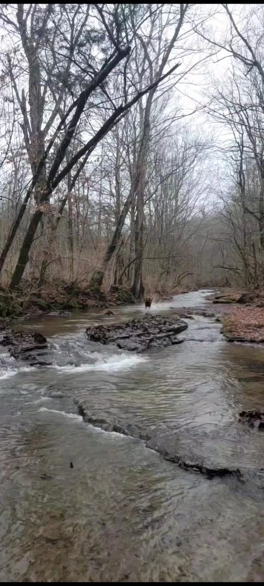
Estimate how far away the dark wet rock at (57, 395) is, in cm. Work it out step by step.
Opposite edges: (48, 393), (65, 396)
Physical span ≈ 24.2 cm
Span in the image = √((65 - 48)² + (396 - 393)²) = 17 px
Focal length ≈ 360 px
Distance from the camera = focal length × physical span / span in the image = 360 × 24.2 / 17 = 512.5 cm
